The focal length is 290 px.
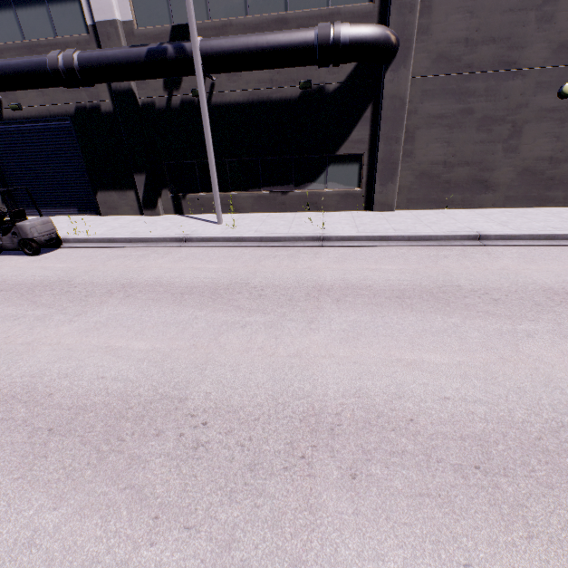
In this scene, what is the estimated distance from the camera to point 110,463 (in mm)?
3219

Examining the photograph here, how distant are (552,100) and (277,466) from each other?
15.3 metres

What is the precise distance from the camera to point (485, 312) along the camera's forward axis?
5.66 metres

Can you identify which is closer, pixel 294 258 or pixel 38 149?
pixel 294 258

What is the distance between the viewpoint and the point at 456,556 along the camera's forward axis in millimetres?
2363

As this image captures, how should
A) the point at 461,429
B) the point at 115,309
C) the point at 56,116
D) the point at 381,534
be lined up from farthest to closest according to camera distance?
the point at 56,116
the point at 115,309
the point at 461,429
the point at 381,534

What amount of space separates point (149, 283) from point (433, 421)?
700cm

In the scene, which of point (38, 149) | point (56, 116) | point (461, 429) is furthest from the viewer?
point (38, 149)

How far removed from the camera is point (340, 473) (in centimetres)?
301

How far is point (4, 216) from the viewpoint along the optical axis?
34.0 feet

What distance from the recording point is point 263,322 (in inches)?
224

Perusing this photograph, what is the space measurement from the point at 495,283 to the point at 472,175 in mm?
7549

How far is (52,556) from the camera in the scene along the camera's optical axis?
2.49 metres

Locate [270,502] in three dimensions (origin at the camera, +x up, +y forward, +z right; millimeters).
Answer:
(-2110, 2791, -132)

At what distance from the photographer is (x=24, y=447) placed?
3.45 meters

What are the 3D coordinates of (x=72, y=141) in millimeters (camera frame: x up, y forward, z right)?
(6745, 13795, -10016)

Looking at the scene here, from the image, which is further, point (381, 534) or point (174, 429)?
point (174, 429)

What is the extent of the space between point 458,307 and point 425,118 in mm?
9176

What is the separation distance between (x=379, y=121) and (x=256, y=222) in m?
6.29

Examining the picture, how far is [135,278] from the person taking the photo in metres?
7.97

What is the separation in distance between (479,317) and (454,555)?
421cm

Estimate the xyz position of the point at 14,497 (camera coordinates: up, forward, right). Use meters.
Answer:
(-2.17, 2.94, -2.73)

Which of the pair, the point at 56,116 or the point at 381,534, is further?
the point at 56,116
